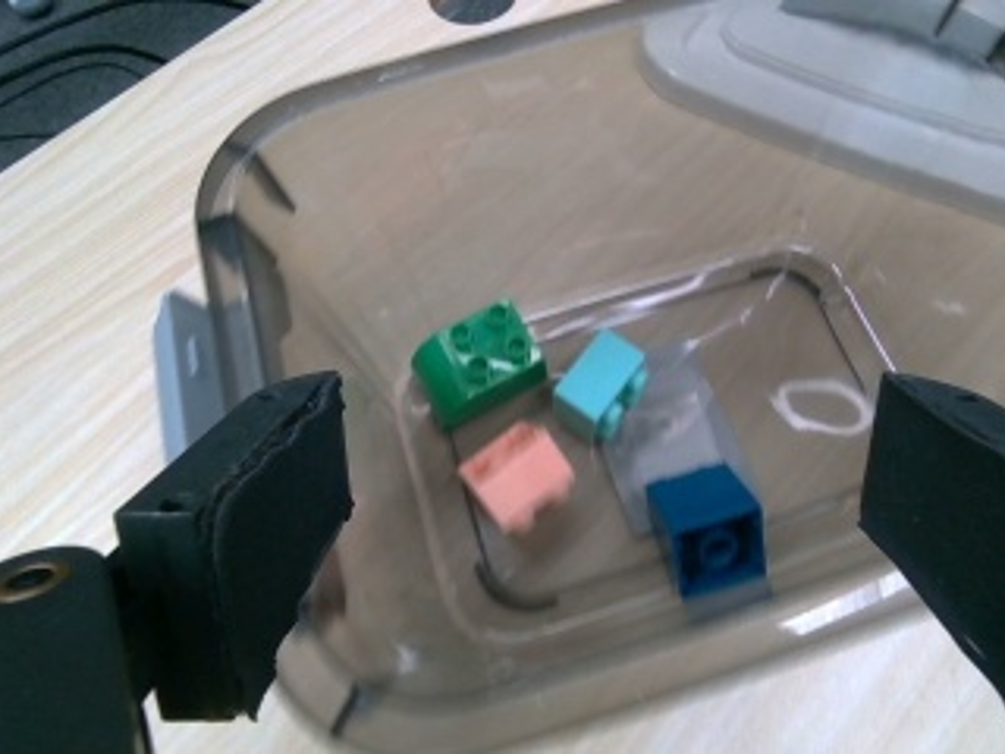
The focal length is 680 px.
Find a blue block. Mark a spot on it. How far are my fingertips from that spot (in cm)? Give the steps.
Where the fingertips would meet: pixel (607, 422), depth ≈ 11.4 cm
Blue block: pixel (598, 391), depth ≈ 24.3 cm
Forward = object depth − fingertip depth = 24.3 − 11.4 = 12.9 cm
Right of the fingertips ≈ 0.8 cm
Down from the fingertips ≈ -0.3 cm
Distance = √(forward² + right² + down²) = √(12.9² + 0.8² + (-0.3)²) = 12.9 cm
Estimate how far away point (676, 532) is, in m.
0.224
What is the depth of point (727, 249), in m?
0.304
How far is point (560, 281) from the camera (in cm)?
30.0
